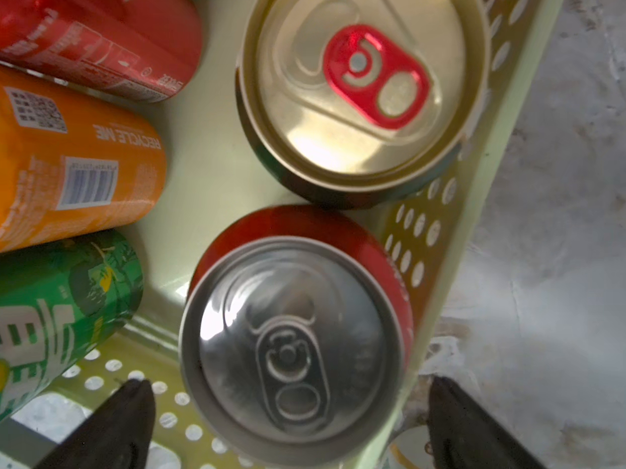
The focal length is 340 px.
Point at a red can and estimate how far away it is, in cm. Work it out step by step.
Pixel: (296, 326)
Edge pixels: (184, 310), (406, 363)
Apparent size = √((406 - 184)² + (363 - 310)²) = 228 px
True size ≈ 5.5 cm
Depth = focal length · true size / apparent size = 340 · 5.5 / 228 = 8.2 cm
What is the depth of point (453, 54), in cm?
7.3
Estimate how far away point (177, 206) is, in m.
0.205
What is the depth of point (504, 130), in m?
0.103
